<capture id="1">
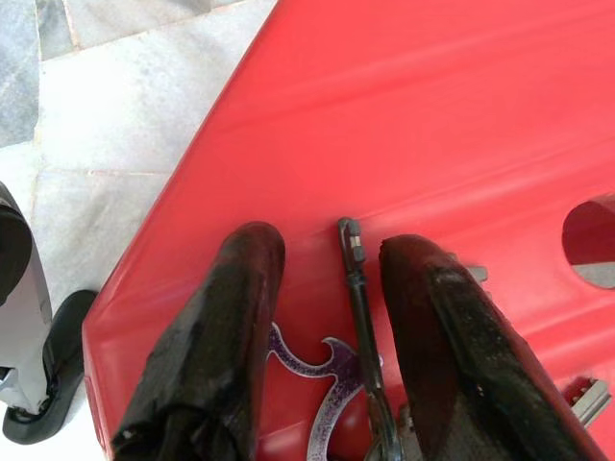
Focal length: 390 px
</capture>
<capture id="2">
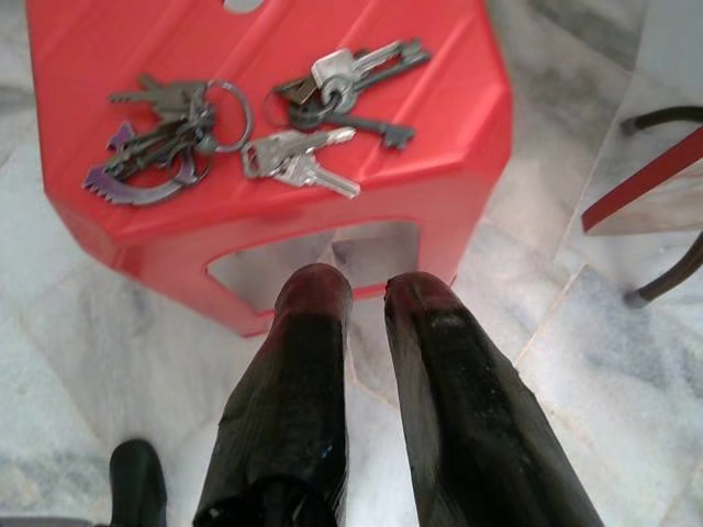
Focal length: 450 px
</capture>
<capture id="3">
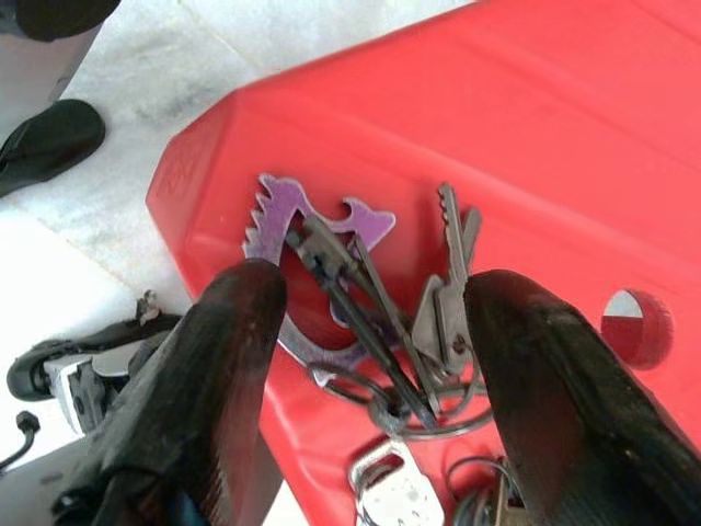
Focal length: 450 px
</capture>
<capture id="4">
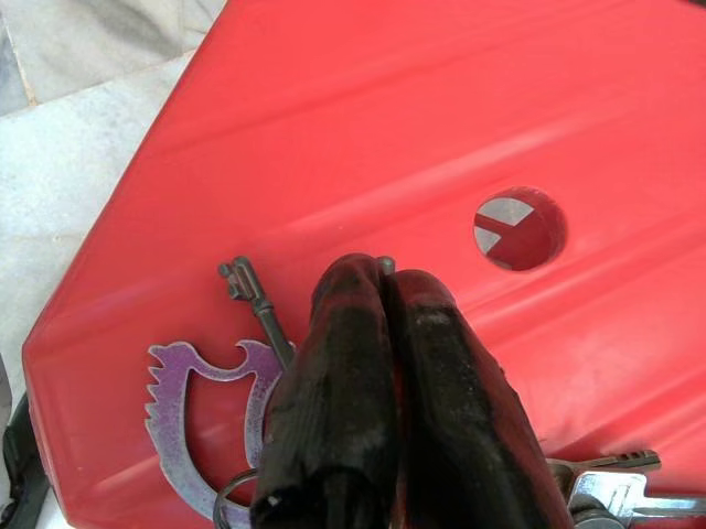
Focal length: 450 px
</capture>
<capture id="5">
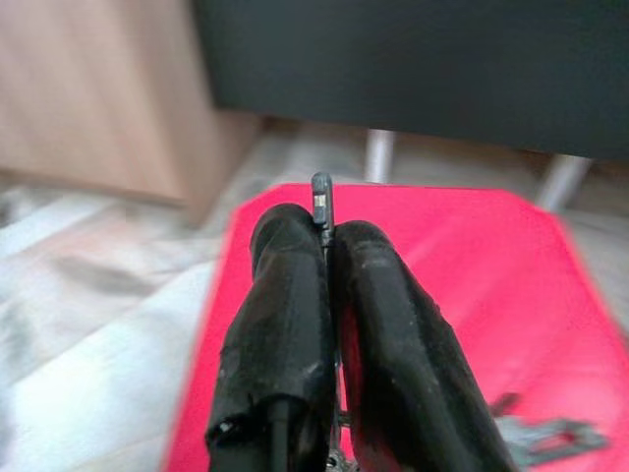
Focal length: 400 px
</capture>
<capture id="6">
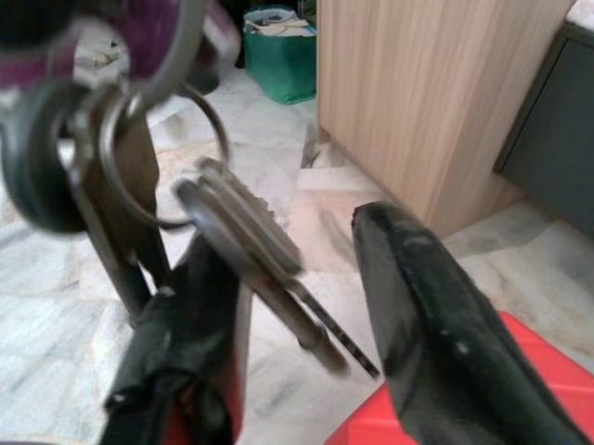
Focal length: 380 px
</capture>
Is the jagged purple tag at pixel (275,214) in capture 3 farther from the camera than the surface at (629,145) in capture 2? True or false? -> false
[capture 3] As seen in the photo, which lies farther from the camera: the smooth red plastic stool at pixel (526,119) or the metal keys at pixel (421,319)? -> the smooth red plastic stool
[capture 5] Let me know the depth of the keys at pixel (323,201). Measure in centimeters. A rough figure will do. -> 9 centimetres
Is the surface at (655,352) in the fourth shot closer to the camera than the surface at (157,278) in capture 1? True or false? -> false
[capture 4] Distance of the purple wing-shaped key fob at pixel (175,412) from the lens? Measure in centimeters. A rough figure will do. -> 12 centimetres
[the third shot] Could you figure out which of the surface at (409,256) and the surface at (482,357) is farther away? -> the surface at (409,256)
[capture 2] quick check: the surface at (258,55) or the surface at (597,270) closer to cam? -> the surface at (258,55)
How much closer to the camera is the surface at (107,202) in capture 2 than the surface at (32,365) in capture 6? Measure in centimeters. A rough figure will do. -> 65 centimetres
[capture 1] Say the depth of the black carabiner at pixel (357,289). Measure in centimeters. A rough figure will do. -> 11 centimetres
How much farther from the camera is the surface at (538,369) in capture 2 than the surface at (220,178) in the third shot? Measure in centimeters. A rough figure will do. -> 54 centimetres
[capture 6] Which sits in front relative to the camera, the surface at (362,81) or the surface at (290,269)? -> the surface at (290,269)
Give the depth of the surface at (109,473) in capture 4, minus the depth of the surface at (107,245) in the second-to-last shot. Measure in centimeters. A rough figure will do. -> -78 centimetres
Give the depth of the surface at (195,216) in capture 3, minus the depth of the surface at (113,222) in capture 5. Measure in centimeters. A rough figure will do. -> -83 centimetres
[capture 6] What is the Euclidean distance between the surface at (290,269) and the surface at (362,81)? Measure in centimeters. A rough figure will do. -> 103 centimetres
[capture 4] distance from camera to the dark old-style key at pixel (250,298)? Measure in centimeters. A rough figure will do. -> 13 centimetres
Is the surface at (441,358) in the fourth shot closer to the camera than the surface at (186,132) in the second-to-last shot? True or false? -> true
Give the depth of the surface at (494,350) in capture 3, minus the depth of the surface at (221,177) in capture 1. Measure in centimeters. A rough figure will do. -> -3 centimetres
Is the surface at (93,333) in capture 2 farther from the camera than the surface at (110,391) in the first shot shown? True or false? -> true
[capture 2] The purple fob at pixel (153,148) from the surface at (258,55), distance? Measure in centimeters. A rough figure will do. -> 8 centimetres
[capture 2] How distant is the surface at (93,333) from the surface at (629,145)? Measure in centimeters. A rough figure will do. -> 89 centimetres
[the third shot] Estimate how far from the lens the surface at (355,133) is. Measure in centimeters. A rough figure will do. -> 13 centimetres
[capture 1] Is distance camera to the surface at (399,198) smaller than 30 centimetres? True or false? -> true
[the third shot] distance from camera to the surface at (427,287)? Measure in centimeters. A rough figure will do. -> 13 centimetres
